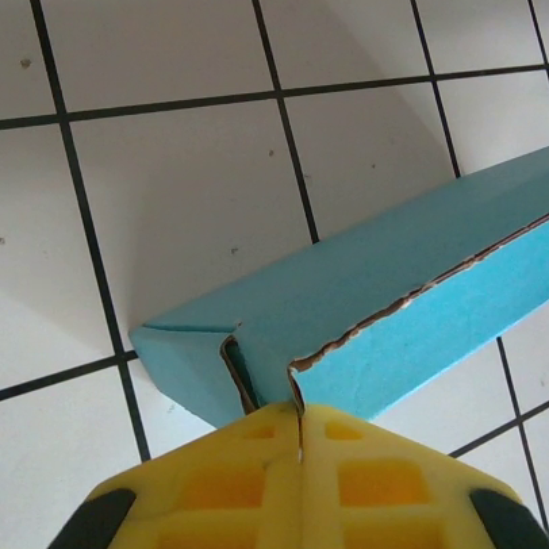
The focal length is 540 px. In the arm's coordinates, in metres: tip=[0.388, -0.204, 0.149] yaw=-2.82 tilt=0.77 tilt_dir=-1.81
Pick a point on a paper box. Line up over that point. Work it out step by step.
Paper box: pixel (353, 321)
Where the gripper would land: (160, 381)
Offset right in the picture ≈ 0.009 m
Offset up in the picture ≈ 0.019 m
Picture right, in the arm's axes = (cos(yaw), sin(yaw)) = (cos(-2.82), sin(-2.82)) = (-0.949, -0.316)
Picture up, in the arm's axes = (-sin(yaw), cos(yaw)) = (0.316, -0.949)
Move = offset right × picture right + offset up × picture up = 0.009 × (-0.949, -0.316) + 0.019 × (0.316, -0.949) = (-0.003, -0.021) m
Target = tip + move = (0.388, -0.204) + (-0.003, -0.021) = (0.385, -0.225) m
Length of the move = √((-0.003)² + (-0.021)²) = 0.021 m
Already lined up (within 0.02 m)? 0.021 ≥ 0.02, so no
